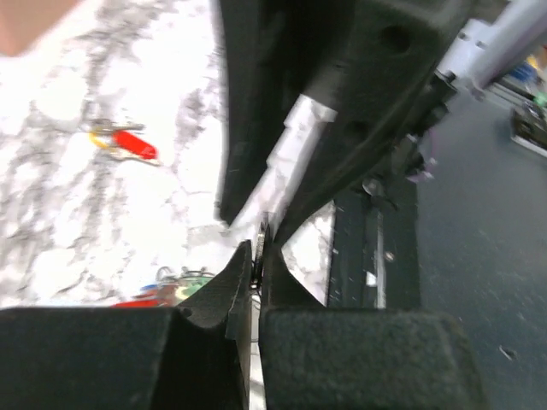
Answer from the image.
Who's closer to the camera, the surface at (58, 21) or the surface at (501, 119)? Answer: the surface at (58, 21)
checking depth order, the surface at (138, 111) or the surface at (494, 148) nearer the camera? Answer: the surface at (138, 111)
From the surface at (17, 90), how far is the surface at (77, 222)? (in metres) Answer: about 0.163m
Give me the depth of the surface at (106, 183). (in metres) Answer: about 0.334m
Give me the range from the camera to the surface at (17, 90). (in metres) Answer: about 0.343m
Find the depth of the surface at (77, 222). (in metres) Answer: about 0.307m
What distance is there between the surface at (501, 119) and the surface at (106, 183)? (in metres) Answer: about 0.749m
